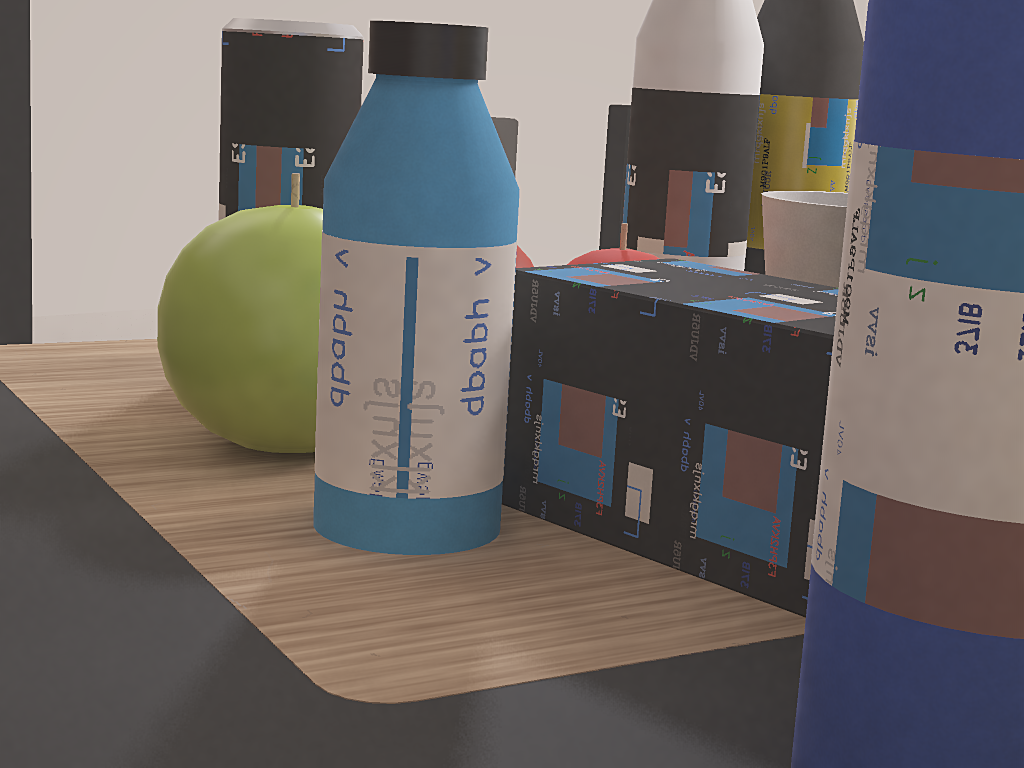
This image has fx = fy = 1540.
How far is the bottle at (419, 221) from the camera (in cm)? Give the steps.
Physical span ≈ 13.3 cm
Edges: (403, 554), (430, 23)
Span in pixels = √((430 − 403)² + (554 − 23)²) = 532 px
Distance from the camera = focal length × physical span ÷ span in pixels = 1540 × 13.3 ÷ 532 = 38.5 cm
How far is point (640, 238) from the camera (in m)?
0.73
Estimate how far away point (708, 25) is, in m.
0.70
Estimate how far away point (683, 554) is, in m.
0.39
